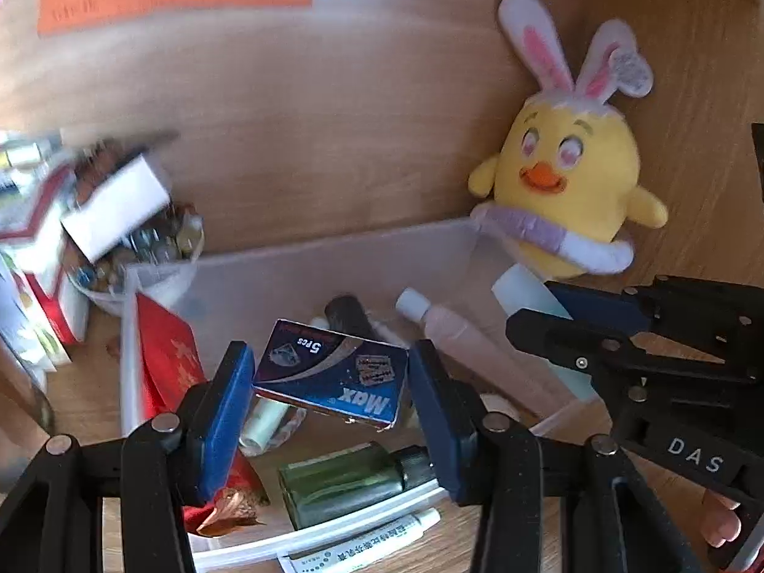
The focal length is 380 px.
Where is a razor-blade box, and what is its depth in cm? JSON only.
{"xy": [317, 369], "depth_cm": 11.9}
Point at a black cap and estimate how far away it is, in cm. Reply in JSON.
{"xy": [412, 460], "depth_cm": 16.8}
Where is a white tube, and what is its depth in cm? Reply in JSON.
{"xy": [337, 561], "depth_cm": 14.1}
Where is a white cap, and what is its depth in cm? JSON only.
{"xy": [412, 305], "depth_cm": 28.1}
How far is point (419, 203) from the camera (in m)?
0.400
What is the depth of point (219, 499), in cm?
12.3
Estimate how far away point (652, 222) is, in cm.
23.4
